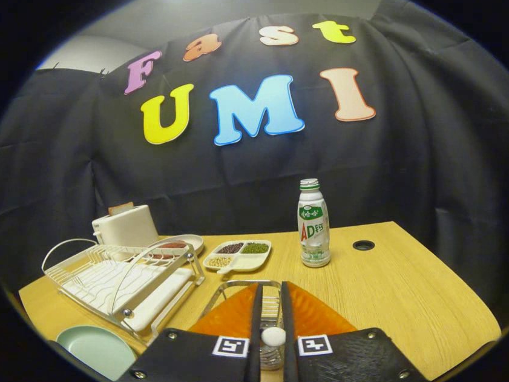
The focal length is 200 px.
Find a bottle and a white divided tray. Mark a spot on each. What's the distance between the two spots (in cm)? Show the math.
Bottle: pixel (313, 212), depth ≈ 35.3 cm
White divided tray: pixel (246, 261), depth ≈ 42.7 cm
Difference across the image ≈ 18.4 cm
Depth difference = 42.7 - 35.3 = 7.4 cm
Distance = √(difference across the image² + depth difference²) = √(18.4² + 7.4²) = 19.8 cm
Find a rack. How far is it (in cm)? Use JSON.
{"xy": [128, 282], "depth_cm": 32.4}
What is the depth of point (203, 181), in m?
0.734
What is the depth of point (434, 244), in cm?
58.4
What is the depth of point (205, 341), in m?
0.060
